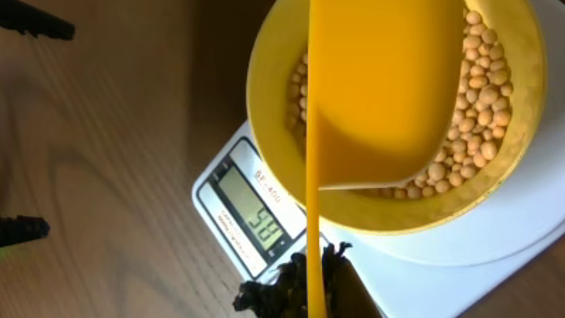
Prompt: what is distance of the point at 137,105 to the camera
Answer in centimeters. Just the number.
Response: 34.1

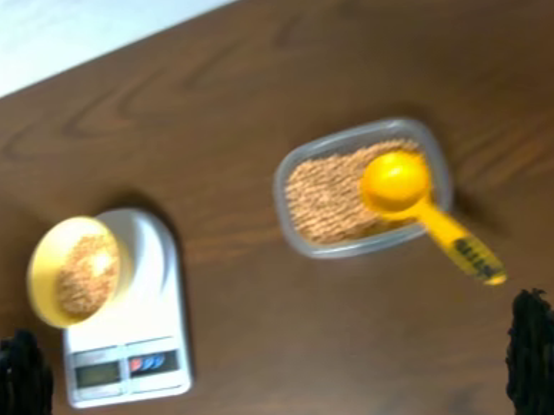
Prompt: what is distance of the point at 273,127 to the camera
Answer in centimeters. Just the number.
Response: 57.4

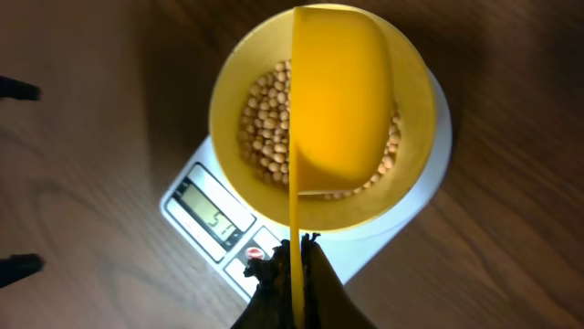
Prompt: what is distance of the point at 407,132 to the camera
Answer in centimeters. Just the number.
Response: 16.6

